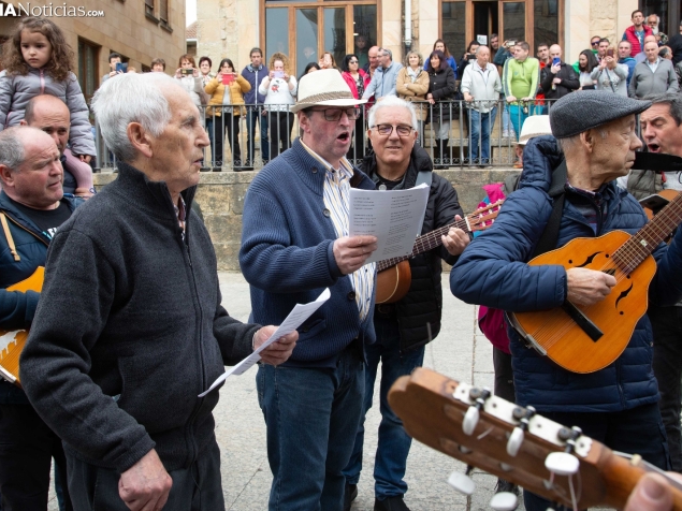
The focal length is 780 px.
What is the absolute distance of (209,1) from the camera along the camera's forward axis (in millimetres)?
15924

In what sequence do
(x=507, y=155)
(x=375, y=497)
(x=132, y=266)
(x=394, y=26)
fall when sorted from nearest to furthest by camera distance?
(x=132, y=266), (x=375, y=497), (x=507, y=155), (x=394, y=26)

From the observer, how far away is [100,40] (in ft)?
71.6

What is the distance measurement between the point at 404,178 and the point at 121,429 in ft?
8.81

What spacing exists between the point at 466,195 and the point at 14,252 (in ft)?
29.4

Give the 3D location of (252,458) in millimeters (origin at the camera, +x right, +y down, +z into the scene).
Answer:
(-541, 1251, 4778)

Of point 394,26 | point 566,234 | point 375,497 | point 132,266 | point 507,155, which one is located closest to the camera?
point 132,266

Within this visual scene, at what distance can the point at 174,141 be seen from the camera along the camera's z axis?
234 centimetres

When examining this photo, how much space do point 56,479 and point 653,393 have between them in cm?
268

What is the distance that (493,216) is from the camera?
13.8ft

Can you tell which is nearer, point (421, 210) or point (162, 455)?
point (162, 455)

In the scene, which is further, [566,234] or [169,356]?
[566,234]

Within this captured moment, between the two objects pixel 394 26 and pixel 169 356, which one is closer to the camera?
pixel 169 356

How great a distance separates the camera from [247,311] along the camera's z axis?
8.58 meters

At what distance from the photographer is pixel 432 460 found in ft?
15.6

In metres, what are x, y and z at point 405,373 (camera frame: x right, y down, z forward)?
(0.35, 0.63, 4.17)

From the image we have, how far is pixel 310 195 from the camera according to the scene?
3.18 metres

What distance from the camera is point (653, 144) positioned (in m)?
4.21

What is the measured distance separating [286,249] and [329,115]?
0.72 metres

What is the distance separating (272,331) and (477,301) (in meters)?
0.76

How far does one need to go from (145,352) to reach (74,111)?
3.45m

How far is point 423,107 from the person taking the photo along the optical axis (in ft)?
39.3

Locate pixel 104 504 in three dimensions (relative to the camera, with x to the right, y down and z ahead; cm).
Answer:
(-66, 70, 218)
